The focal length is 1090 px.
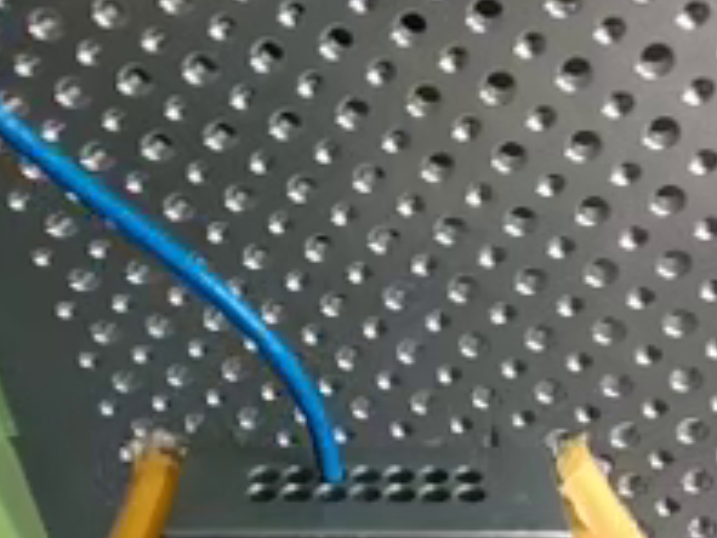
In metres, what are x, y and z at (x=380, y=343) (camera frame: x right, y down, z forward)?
(0.007, 0.024, 0.344)

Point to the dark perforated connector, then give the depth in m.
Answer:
(369, 518), 0.112 m

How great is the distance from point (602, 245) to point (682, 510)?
0.102 meters

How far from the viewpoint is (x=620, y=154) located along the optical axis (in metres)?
0.300

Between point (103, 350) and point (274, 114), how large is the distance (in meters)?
0.107

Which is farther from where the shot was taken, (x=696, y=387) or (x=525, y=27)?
(x=696, y=387)

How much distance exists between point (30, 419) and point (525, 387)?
0.175 meters

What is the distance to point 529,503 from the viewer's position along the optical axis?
0.114 metres

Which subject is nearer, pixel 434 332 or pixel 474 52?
pixel 474 52

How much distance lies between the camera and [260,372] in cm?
35.7

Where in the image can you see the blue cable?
(114, 201)

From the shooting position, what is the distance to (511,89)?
0.301 m

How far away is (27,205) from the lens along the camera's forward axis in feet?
1.129

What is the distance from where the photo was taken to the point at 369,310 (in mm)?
338

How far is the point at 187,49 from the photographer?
30.6 centimetres

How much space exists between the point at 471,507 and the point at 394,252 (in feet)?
0.705

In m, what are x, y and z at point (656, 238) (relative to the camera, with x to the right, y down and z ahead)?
(0.084, -0.009, 0.310)

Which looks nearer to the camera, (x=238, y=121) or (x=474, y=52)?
(x=474, y=52)

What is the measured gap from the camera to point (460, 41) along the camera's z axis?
0.293 metres
